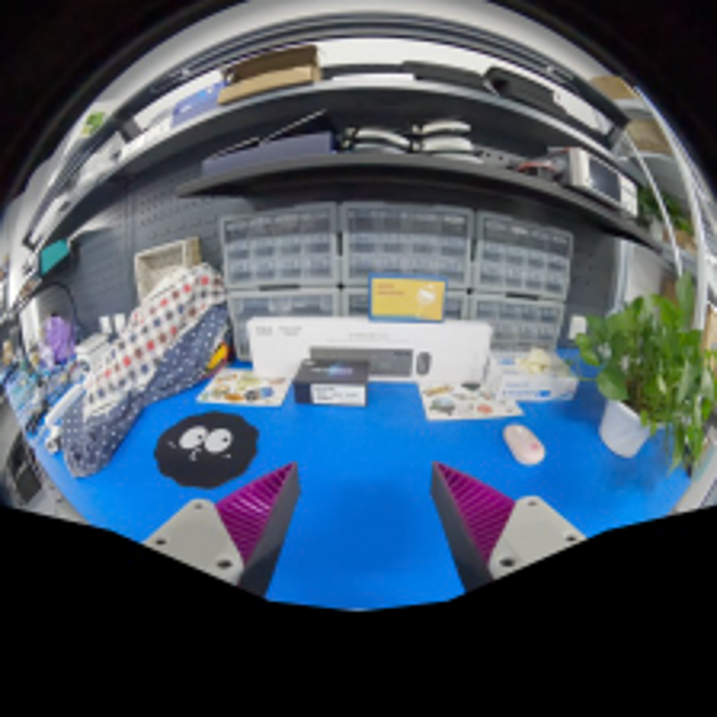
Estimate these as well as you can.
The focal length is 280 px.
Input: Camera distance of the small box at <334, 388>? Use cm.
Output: ~53.4 centimetres
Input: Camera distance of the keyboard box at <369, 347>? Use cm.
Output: ~59.3 centimetres
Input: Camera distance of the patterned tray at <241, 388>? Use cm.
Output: ~60.0 centimetres
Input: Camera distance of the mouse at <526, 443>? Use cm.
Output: ~38.1 centimetres
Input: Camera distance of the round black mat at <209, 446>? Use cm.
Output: ~42.4 centimetres
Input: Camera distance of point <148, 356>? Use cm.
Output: ~50.7 centimetres
